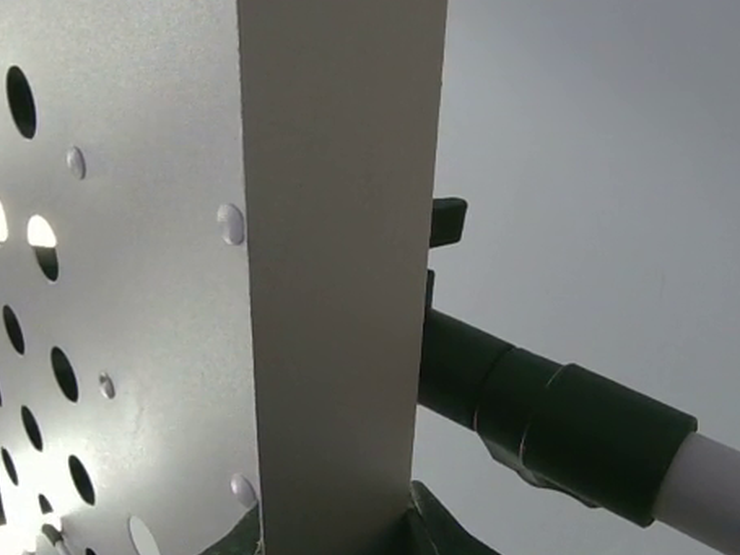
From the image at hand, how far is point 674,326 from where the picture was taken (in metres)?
0.49

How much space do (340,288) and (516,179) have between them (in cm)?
47.9

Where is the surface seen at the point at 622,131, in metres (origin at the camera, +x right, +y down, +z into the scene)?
(0.178, -0.103, 0.509)

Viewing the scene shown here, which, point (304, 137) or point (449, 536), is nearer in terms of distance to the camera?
point (304, 137)

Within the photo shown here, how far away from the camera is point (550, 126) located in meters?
0.53

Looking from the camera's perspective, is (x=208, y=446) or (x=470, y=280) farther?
(x=470, y=280)

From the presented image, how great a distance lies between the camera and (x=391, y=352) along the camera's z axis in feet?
0.32

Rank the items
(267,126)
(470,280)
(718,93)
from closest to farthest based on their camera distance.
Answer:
(267,126) < (718,93) < (470,280)

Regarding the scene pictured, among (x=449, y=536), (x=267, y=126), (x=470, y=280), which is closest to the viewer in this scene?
(x=267, y=126)

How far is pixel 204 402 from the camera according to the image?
0.10 metres

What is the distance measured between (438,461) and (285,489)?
51.8cm

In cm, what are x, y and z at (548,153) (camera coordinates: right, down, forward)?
(13.3, -9.1, 53.5)

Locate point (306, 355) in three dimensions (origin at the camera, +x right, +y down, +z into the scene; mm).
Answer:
(-8, 10, 89)

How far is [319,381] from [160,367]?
0.04 meters

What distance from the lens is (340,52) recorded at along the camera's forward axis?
3.16 inches

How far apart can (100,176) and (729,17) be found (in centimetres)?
48.1

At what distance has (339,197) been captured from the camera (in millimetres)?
85

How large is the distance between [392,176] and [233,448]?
43 mm

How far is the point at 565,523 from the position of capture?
20.83 inches

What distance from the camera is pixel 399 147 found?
8.9 cm

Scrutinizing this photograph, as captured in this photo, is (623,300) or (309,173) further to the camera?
(623,300)

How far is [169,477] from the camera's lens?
0.12 m
